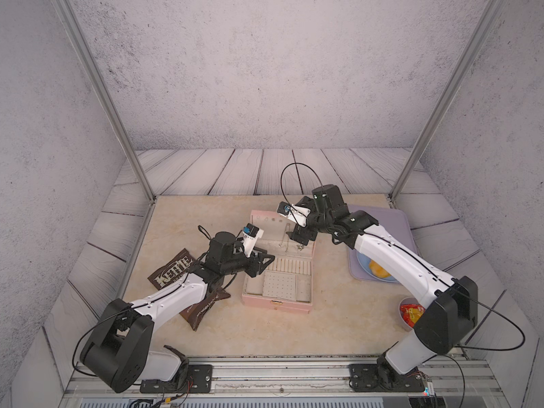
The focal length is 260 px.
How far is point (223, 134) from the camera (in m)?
1.03
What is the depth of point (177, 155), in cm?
109.9
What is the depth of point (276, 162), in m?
1.13
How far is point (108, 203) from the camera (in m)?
0.92
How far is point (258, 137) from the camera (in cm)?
103.7
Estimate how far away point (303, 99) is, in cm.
92.5
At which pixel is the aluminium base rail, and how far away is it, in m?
(233, 378), 0.757 m
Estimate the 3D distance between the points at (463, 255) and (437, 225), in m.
0.16
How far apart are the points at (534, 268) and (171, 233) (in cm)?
115.5
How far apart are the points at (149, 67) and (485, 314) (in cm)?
130.4
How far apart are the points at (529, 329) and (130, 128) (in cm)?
138.4
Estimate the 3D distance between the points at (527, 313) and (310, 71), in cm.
91.3
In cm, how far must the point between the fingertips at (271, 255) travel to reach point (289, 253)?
13.5
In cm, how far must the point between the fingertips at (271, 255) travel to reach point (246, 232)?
14.1
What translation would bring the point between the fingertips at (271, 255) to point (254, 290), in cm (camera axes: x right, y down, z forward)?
-5.5, 12.9, 5.6
